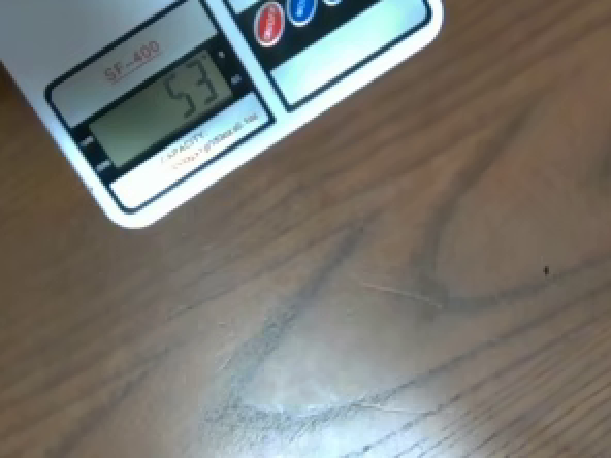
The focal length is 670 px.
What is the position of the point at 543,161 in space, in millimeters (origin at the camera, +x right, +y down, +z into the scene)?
(99, -27, 295)

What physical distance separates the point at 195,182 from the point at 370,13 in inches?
3.60

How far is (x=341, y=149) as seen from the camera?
279 millimetres

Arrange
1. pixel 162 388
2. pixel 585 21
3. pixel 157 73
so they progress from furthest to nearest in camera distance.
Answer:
1. pixel 585 21
2. pixel 162 388
3. pixel 157 73

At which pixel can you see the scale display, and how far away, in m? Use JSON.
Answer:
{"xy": [170, 110], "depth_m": 0.248}

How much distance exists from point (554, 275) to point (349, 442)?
0.113m

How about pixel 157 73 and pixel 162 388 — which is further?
pixel 162 388

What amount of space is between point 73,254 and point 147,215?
3.7cm

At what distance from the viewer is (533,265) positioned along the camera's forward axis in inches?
11.65

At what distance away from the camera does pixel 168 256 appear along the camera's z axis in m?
0.268

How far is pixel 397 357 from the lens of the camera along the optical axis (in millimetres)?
286

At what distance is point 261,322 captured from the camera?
0.275 metres

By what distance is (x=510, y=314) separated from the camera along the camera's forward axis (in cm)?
29.5

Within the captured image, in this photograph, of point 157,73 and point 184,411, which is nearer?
point 157,73

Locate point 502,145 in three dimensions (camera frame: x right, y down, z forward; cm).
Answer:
(8.1, -3.4, 29.2)

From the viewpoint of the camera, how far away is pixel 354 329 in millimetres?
283

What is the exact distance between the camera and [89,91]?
0.240 meters

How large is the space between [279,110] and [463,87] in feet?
0.265
